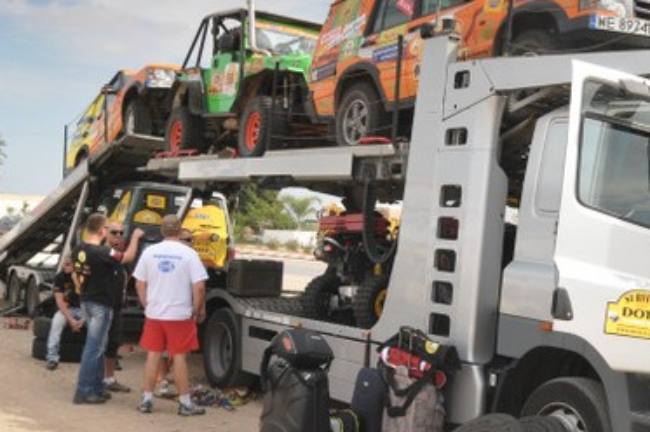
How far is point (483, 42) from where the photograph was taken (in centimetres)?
726

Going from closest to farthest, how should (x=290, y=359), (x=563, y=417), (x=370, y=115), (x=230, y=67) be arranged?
(x=563, y=417) < (x=290, y=359) < (x=370, y=115) < (x=230, y=67)

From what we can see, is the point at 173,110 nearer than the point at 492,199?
No

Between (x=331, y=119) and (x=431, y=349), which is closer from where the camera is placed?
(x=431, y=349)

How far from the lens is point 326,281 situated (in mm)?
9010

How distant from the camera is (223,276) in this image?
10929mm

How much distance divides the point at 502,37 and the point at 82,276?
5.10m

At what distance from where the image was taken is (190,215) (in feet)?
38.5

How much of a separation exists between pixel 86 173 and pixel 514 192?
27.4 ft

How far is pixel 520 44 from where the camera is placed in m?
7.00

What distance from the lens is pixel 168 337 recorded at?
8.81m

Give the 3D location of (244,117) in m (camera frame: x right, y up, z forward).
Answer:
(-0.89, 1.11, 10.94)

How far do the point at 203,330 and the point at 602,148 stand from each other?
19.5ft

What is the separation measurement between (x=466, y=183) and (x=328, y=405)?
5.99 feet

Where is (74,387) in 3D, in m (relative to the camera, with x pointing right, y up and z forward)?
(-2.46, -1.70, 9.83)

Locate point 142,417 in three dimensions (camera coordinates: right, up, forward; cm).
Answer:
(-157, -175, 854)

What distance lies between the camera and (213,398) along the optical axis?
9243 millimetres

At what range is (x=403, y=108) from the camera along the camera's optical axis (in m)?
8.18

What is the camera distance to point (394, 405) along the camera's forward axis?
6.54 m

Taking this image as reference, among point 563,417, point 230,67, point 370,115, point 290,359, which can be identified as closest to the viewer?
point 563,417

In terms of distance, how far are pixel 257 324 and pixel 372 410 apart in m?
2.73

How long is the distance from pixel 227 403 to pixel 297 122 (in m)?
3.27

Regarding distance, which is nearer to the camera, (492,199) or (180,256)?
(492,199)
